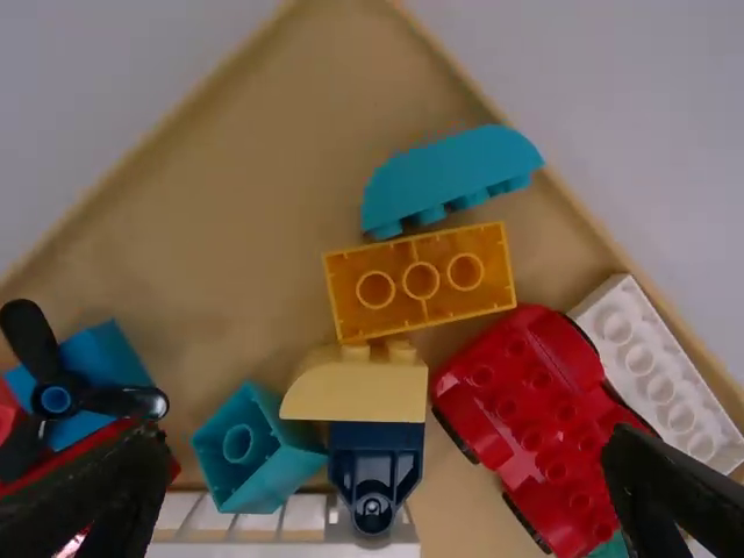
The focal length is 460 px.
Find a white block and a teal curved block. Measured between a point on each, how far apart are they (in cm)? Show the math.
White block: pixel (656, 372), depth ≈ 18.1 cm
Teal curved block: pixel (448, 178), depth ≈ 15.1 cm
Offset in the image plane ≈ 11.3 cm
Depth offset = 18.1 - 15.1 = 3.0 cm
Total distance = sqrt(offset in the image plane^2 + depth offset^2) = sqrt(11.3^2 + 3.0^2) = 11.7 cm
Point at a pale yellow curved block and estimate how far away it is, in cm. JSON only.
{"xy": [355, 391], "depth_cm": 15.3}
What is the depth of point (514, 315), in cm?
17.4
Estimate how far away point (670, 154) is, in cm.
19.0
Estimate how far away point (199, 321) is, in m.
0.18
